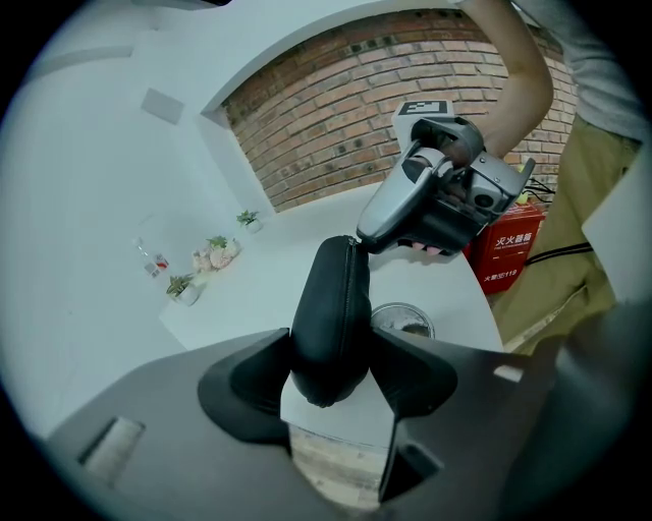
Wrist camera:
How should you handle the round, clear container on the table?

Grip it gently by its sides and keep it upright, as it may be breakable.

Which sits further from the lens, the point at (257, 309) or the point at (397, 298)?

The point at (257, 309)

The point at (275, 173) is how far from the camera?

About 736 millimeters

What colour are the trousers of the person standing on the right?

The trousers are a khaki or olive-yellow colour.

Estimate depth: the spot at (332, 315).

About 103 millimeters

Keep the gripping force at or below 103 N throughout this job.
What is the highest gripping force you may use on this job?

103 N

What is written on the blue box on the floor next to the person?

The box is red, not blue; it has white Chinese writing.

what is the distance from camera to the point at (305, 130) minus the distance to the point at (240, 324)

About 364 millimeters

